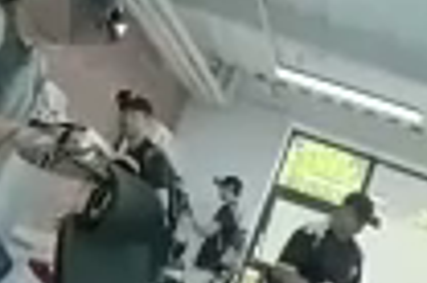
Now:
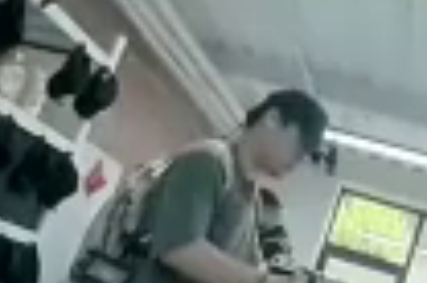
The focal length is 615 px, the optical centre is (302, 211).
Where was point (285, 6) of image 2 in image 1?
out of view
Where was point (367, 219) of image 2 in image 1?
[316, 162]
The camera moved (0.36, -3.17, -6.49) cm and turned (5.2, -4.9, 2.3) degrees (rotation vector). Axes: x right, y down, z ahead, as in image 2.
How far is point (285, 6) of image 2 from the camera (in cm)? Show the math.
In image 1: out of view, so can't triangulate
Depth ≈ 388.6 cm
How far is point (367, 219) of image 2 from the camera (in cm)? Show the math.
In image 1: (316, 162)
Lens distortion: small
Corrected for the turn = (316, 162) rotated by (-5.2, 4.9, -2.3) degrees = (368, 216)
Parallax in y = 216 − 219 = -3 px, too small to triangulate
Depth ≈ 512.8 cm
